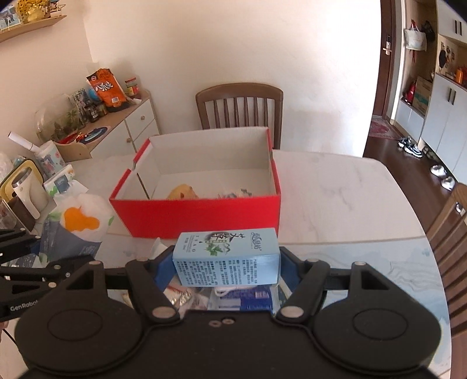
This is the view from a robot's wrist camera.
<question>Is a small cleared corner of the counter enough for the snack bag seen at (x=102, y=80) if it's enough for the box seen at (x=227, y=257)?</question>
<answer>No</answer>
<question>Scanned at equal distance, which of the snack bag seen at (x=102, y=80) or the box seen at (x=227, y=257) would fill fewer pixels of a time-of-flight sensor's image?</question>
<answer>The box</answer>
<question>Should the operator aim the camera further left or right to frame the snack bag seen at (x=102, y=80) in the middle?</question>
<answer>Left</answer>
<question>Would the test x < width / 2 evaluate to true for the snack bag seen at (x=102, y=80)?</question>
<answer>Yes</answer>
